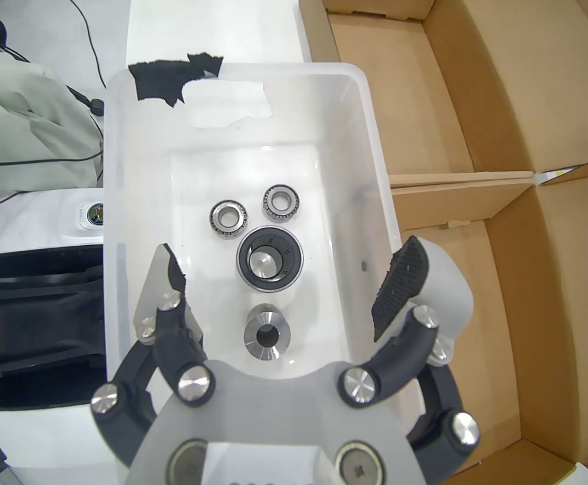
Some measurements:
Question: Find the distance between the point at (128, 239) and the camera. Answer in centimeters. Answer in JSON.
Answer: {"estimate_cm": 14.7}

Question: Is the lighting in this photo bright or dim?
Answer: The lighting is bright and fairly even.

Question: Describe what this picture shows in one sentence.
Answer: A two-fingered gripper is held over a translucent plastic bin containing a few round metal parts, with open cardboard boxes to the right.

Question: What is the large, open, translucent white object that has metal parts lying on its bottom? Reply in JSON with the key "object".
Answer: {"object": "plastic bin"}

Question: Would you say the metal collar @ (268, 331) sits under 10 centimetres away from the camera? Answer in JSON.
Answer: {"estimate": false}

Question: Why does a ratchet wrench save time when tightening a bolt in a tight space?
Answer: It lets you swing the handle back and forth without taking the wrench off the bolt.

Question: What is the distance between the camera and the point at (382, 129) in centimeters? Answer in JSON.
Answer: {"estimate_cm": 27.1}

